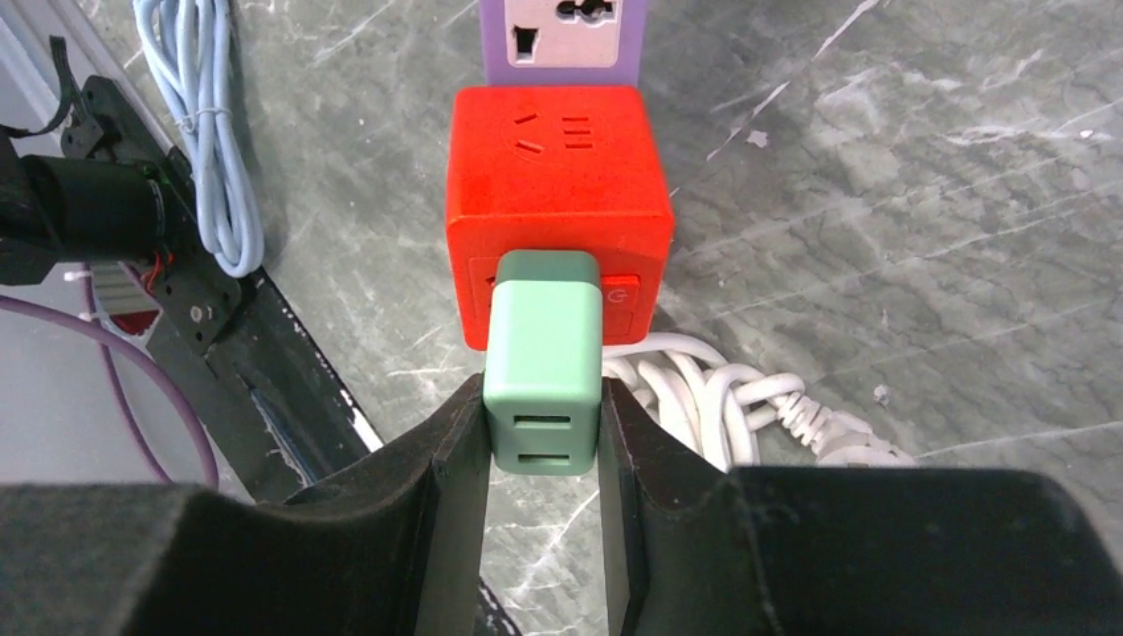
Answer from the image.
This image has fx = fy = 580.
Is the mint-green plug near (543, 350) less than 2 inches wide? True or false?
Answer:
true
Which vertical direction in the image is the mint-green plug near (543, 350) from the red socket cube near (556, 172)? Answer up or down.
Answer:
down
